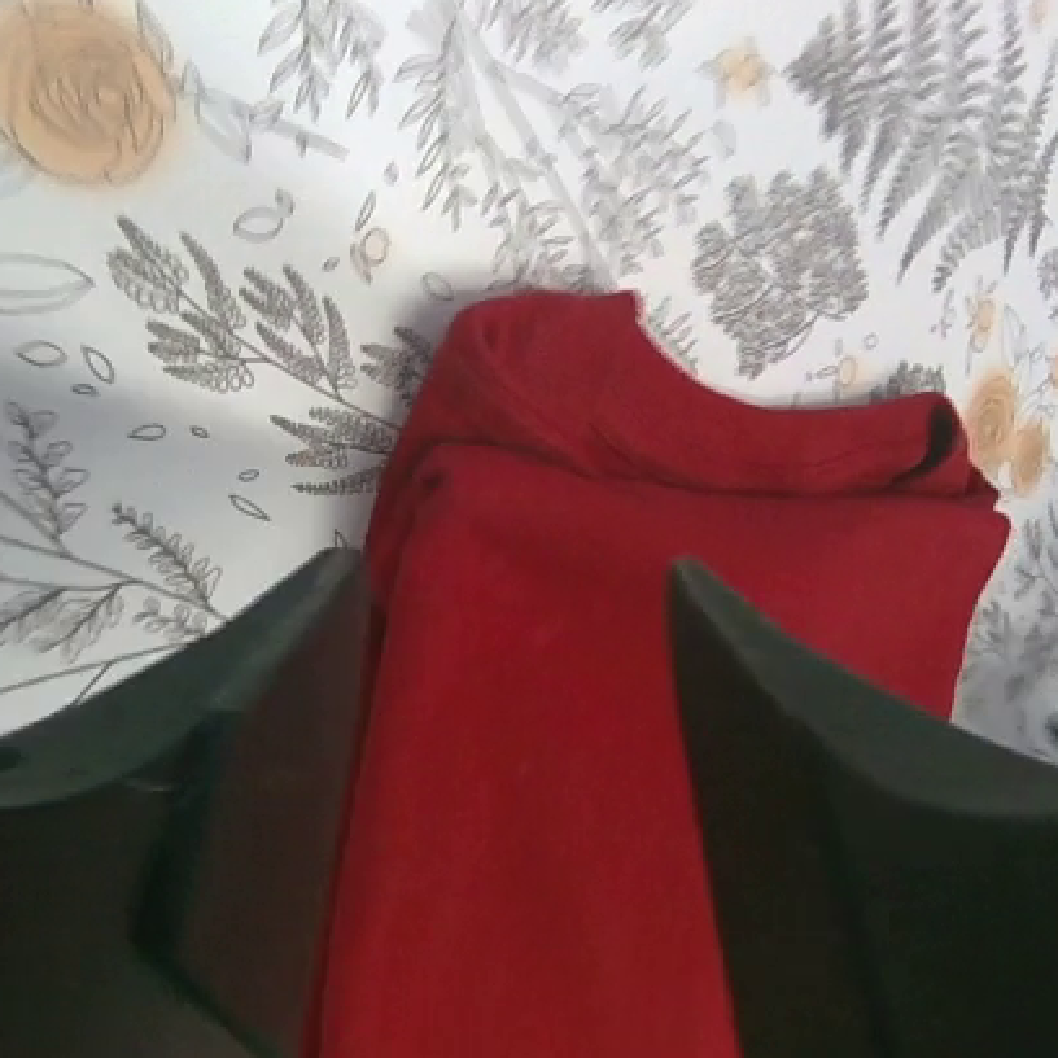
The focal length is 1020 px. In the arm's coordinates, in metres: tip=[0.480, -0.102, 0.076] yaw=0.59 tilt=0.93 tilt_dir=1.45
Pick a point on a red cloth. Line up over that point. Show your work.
Red cloth: at (522, 924)
Where the gripper would land: (305, 498)
Error right in the picture ≈ 0.033 m
Error up in the picture ≈ -0.097 m
Picture right, in the arm's axes = (cos(yaw), sin(yaw)) = (cos(0.59), sin(0.59)) = (0.831, 0.556)
Picture up, in the arm's axes = (-sin(yaw), cos(yaw)) = (-0.556, 0.831)
Move = error right × picture right + error up × picture up = 0.033 × (0.831, 0.556) + (-0.097) × (-0.556, 0.831) = (0.081, -0.062) m
Goal = tip + move = (0.480, -0.102) + (0.081, -0.062) = (0.561, -0.164) m
Distance to move = √(0.081² + (-0.062)²) = 0.102 m
Lined up before the move (within 0.02 m)? 0.102 ≥ 0.02, so no
